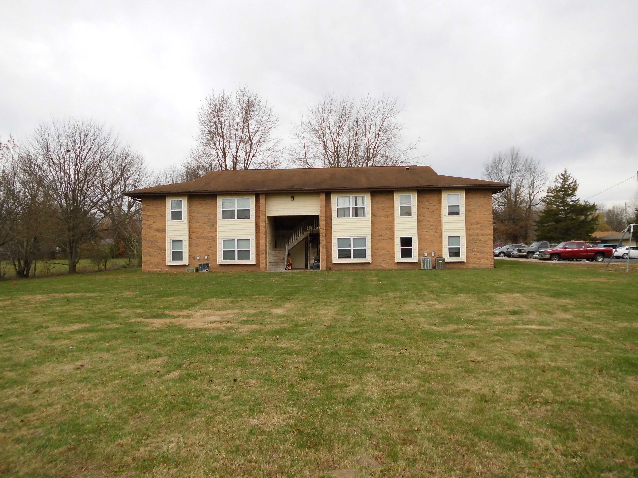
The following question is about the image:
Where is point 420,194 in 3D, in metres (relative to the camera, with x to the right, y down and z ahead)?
(6.48, -2.85, 24.94)

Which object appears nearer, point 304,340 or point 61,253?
point 304,340

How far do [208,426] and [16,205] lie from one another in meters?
25.7

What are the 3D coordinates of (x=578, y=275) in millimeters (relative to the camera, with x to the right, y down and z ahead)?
(12415, 1742, 18641)

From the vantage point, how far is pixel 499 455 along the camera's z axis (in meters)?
3.44

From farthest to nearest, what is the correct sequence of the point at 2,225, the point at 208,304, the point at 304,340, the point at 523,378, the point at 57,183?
the point at 57,183 > the point at 2,225 > the point at 208,304 > the point at 304,340 > the point at 523,378

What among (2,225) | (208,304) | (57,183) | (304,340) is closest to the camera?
(304,340)

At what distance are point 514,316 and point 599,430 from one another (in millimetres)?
5793

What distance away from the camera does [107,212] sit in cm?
3083

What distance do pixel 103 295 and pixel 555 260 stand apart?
3464cm

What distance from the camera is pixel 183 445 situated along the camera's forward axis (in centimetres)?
365

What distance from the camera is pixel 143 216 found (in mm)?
25719

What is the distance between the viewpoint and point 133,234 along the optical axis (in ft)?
127

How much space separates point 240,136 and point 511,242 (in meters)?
43.3

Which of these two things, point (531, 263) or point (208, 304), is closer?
point (208, 304)

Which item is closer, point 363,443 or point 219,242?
point 363,443

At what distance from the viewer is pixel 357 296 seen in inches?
513

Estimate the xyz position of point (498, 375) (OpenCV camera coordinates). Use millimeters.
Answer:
(2468, 1887, 5375)

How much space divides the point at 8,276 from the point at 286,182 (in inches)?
756

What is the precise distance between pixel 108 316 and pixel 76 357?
11.9 feet

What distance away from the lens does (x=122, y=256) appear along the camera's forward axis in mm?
41406

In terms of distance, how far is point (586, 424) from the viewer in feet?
13.1

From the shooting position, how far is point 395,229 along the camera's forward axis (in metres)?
24.8
